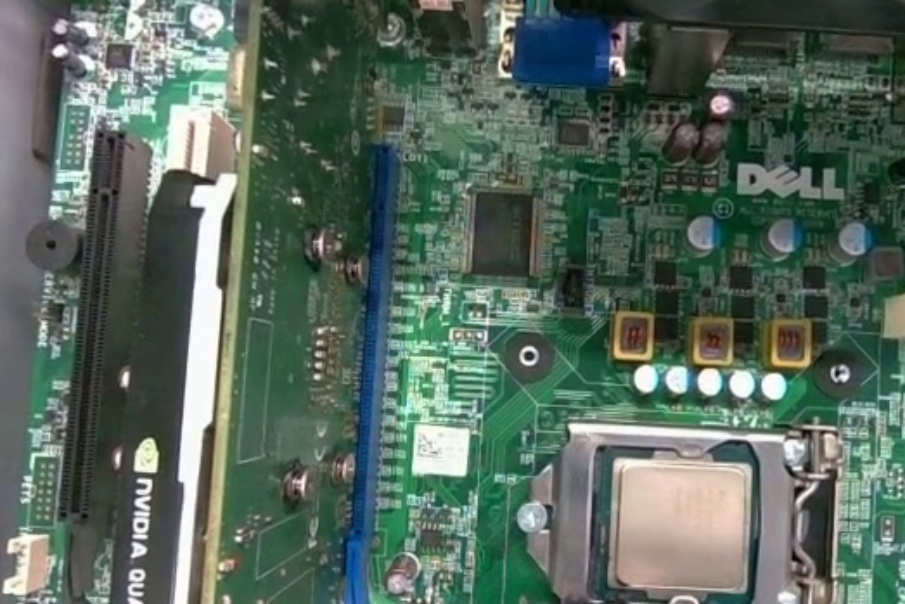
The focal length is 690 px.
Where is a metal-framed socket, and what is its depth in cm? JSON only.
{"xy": [812, 539], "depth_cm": 16.2}
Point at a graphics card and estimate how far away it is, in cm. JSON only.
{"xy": [153, 502], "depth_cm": 9.3}
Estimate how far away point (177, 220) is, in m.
0.10
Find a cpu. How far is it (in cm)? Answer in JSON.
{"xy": [679, 526], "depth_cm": 15.8}
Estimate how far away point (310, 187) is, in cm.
11.6
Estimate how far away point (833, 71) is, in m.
0.17
